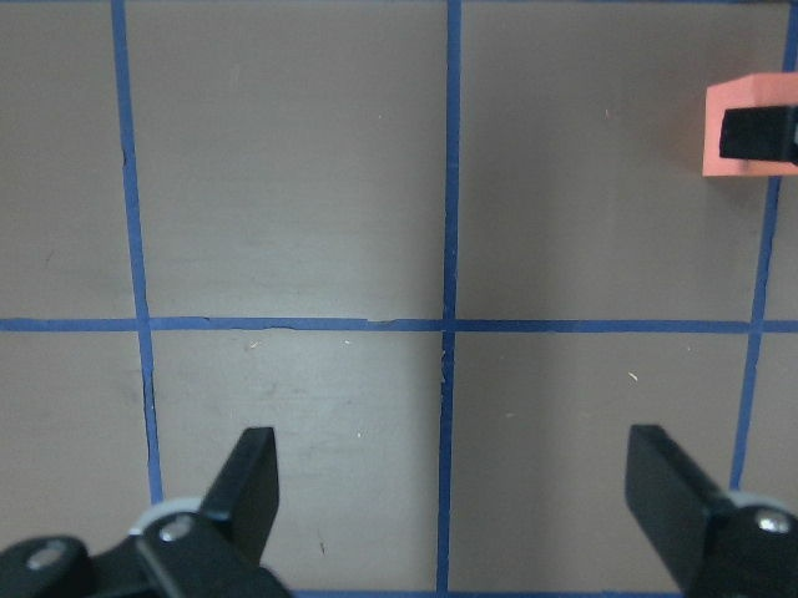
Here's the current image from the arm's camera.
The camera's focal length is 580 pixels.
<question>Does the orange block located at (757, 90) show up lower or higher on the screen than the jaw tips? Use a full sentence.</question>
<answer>The orange block located at (757, 90) is higher in the photo.</answer>
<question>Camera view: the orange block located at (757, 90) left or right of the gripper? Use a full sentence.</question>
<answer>With the gripper as reference, the orange block located at (757, 90) sits to the right.</answer>
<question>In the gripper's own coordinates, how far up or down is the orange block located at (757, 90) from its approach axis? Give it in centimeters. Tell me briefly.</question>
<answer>You'd move 12.3 cm up.</answer>
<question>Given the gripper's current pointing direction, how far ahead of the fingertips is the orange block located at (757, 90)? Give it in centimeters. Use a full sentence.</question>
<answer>Measured along the approach axis, the fingertips are short of the orange block located at (757, 90) by 24.1 cm.</answer>
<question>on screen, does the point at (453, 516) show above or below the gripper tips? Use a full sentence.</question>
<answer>The point at (453, 516) appears below the gripper tips in the image.</answer>
